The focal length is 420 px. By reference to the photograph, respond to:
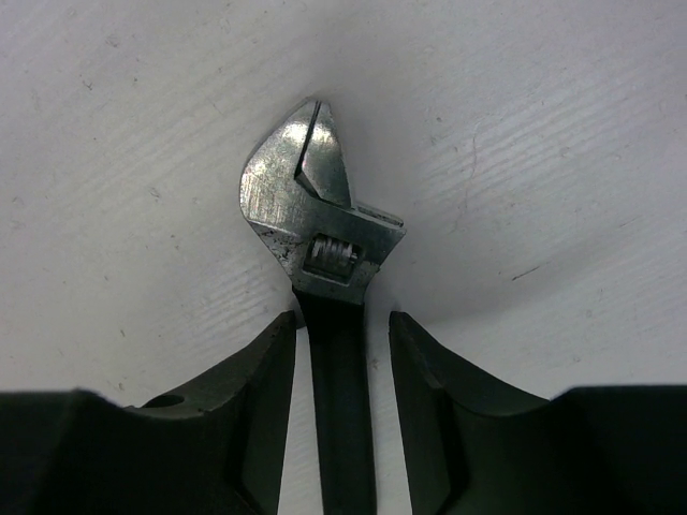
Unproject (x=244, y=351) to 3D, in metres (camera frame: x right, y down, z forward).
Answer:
(-0.027, 0.023, 0.108)

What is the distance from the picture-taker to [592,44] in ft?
0.366

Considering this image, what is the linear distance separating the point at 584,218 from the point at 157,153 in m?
0.133

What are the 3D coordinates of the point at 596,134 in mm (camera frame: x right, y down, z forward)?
(72, -36, 121)

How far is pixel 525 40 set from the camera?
0.111 m

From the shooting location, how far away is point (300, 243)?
0.427 feet

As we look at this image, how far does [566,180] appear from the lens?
0.127 meters

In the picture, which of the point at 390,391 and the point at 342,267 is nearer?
the point at 342,267

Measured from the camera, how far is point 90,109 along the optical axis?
0.395 feet

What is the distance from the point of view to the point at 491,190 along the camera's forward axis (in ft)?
0.421

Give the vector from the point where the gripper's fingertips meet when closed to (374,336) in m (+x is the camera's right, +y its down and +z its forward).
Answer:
(0.011, 0.004, 0.002)

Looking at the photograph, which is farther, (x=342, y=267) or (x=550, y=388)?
(x=550, y=388)

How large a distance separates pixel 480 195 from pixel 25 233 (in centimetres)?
14.7

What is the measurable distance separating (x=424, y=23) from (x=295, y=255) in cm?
7.4

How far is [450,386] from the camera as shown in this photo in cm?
8.3

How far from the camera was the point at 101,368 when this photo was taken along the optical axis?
15.9 centimetres

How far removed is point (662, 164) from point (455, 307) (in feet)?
0.247

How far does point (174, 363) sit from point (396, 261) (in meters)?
0.091

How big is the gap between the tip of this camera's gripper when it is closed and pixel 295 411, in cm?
4.4

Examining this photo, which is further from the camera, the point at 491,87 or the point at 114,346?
the point at 114,346

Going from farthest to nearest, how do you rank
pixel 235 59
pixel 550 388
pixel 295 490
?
pixel 295 490 > pixel 550 388 > pixel 235 59

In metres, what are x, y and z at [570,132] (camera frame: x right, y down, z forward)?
(0.064, -0.037, 0.121)

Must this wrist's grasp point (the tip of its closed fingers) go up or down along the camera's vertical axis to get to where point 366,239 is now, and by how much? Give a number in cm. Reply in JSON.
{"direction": "up", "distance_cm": 3.0}

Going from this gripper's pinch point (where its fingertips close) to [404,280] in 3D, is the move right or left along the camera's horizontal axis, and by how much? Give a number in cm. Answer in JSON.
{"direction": "right", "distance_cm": 2.1}

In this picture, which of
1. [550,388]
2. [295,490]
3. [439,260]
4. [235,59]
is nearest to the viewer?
[235,59]

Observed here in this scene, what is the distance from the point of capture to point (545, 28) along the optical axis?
0.361 ft
